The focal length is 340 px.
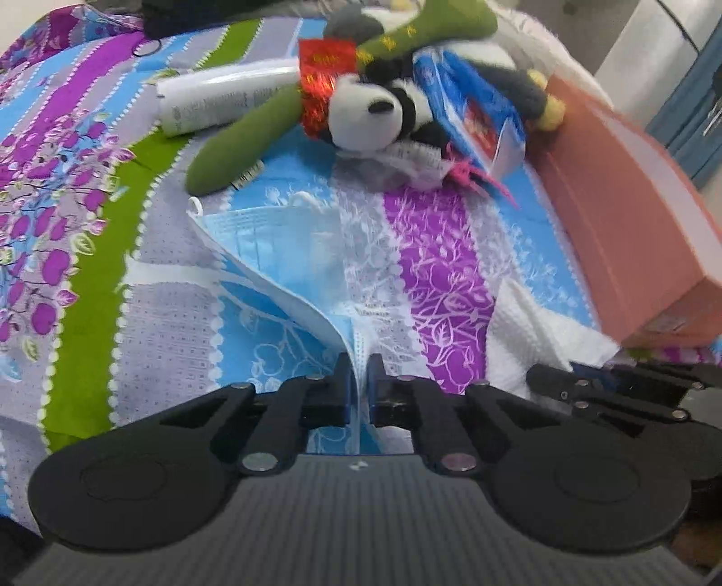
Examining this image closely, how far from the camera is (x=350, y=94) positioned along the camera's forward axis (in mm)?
214

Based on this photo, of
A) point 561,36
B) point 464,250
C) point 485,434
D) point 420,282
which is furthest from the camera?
point 561,36

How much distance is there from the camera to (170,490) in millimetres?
45

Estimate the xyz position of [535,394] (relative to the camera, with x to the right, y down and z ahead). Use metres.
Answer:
(0.110, 0.070, 0.185)

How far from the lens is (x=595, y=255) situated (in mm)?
280

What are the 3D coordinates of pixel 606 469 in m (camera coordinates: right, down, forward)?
(0.049, 0.037, 0.046)

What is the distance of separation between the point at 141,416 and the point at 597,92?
131.7 centimetres

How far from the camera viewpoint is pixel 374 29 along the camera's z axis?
0.31 m

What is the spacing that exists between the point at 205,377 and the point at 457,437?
14.0 centimetres

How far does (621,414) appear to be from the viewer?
10.5cm

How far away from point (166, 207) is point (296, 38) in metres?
0.38

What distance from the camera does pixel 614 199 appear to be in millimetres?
256

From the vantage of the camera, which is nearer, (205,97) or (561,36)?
(205,97)

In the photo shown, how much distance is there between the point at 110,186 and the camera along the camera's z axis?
7.58 inches

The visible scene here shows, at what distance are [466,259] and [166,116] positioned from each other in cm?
28.6

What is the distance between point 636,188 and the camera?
0.23 metres

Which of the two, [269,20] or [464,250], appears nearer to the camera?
[464,250]

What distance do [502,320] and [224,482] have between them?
193 millimetres

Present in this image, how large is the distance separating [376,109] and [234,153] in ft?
0.36

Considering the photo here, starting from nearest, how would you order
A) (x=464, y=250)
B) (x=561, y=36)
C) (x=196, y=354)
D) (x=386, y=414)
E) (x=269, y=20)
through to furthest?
(x=386, y=414) → (x=196, y=354) → (x=464, y=250) → (x=269, y=20) → (x=561, y=36)

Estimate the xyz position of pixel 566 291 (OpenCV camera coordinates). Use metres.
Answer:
(0.186, 0.007, 0.266)

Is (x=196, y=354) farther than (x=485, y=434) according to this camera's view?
Yes

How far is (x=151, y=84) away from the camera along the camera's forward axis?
0.28 m
